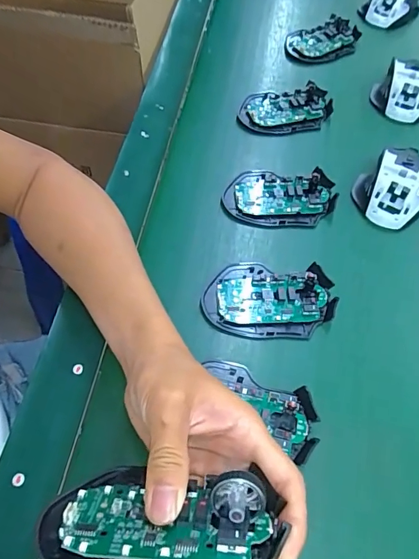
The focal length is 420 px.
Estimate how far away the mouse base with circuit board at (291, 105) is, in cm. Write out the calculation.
Edge pixels: (239, 123), (332, 100)
True size ≈ 11.7 cm
Apparent size = √((332 - 239)² + (123 - 100)²) = 96 px
Depth = focal length × true size / apparent size = 420 × 11.7 / 96 = 51.2 cm
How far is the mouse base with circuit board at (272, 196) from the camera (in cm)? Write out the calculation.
Edge pixels: (220, 202), (338, 195)
True size ≈ 12.3 cm
Apparent size = √((338 - 220)² + (202 - 195)²) = 118 px
Depth = focal length × true size / apparent size = 420 × 12.3 / 118 = 43.8 cm
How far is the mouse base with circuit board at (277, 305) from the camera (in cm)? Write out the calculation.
Edge pixels: (200, 300), (339, 300)
True size ≈ 12.5 cm
Apparent size = 339 - 200 = 139 px
Depth = focal length × true size / apparent size = 420 × 12.5 / 139 = 37.8 cm
